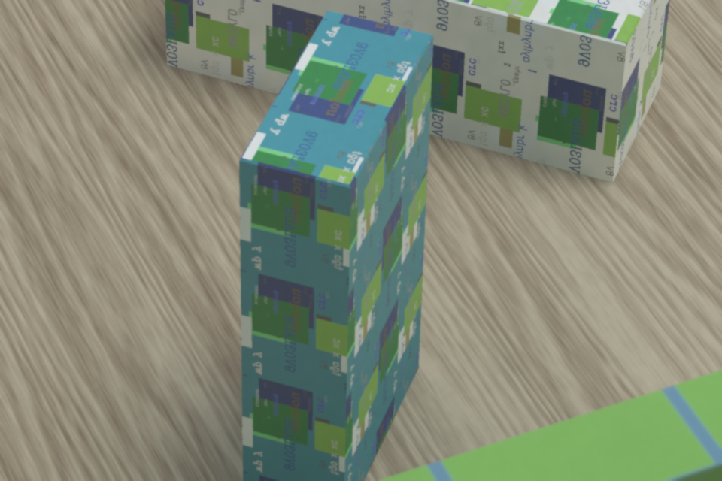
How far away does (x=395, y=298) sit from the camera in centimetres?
109.0

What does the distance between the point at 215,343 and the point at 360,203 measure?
18.0 cm

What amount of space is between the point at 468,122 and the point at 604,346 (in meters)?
0.130

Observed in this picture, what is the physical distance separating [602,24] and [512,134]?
0.070 meters

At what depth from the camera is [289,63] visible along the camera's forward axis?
1.264 m

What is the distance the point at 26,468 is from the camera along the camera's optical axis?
1.116 meters

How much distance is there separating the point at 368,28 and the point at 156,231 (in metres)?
0.200

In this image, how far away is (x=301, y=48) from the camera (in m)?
1.255

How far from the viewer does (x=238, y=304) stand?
3.880ft

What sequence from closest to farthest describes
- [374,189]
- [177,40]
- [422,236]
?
[374,189] < [422,236] < [177,40]

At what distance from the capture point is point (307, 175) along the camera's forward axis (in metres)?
0.990

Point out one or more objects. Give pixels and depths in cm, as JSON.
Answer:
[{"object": "box", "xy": [334, 252], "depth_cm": 100.8}]

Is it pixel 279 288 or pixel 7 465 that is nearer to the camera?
pixel 279 288

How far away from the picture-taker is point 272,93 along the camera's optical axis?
4.196 ft

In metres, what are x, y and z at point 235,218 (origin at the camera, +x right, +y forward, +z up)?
(-0.051, 1.220, 0.009)

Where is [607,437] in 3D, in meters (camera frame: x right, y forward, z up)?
(0.043, 0.517, -0.034)

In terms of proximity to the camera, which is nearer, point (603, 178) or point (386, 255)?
point (386, 255)

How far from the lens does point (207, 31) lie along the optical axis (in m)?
1.269
